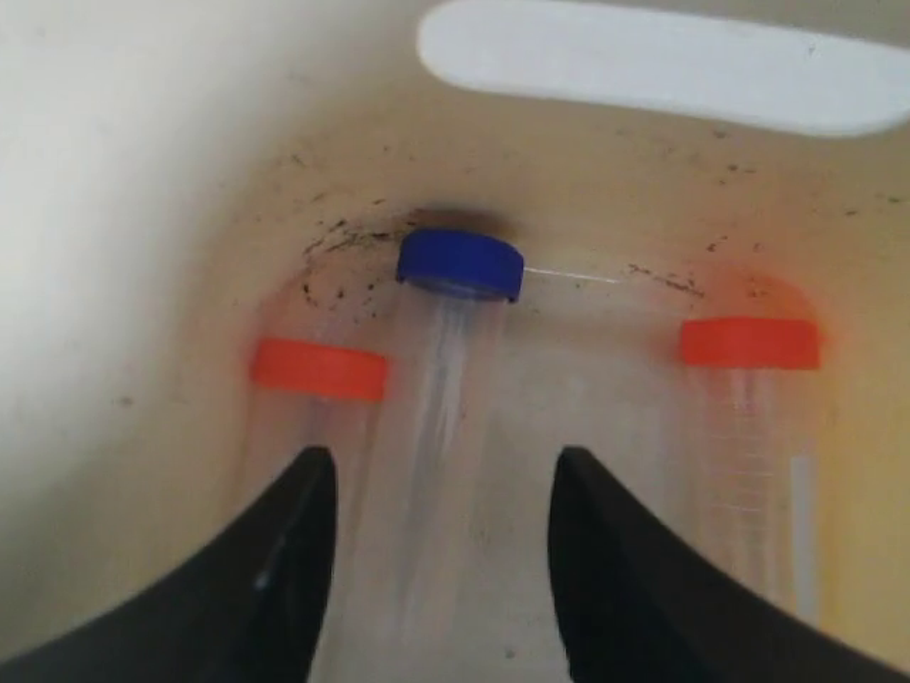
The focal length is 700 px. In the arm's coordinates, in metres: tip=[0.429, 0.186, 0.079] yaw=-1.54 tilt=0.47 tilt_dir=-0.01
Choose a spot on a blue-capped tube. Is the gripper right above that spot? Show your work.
Blue-capped tube: pixel (442, 357)
Going straight down, the gripper lands at: (439, 457)
Error right in the picture ≈ 0.001 m
Error up in the picture ≈ 0.027 m
Picture right, in the arm's axes = (cos(yaw), sin(yaw)) = (cos(-1.54), sin(-1.54)) = (0.031, -1.000)
Picture up, in the arm's axes = (-sin(yaw), cos(yaw)) = (1.000, 0.031)
Move = error right · picture right + error up · picture up = 0.001 · (0.031, -1.000) + 0.027 · (1.000, 0.031) = (0.027, 0.000) m
Target = tip + move = (0.429, 0.186) + (0.027, 0.000) = (0.456, 0.186) m
Distance to move = √(0.027² + 0.000²) = 0.027 m
Lined up (within 0.02 m)? 0.027 ≥ 0.02, so no
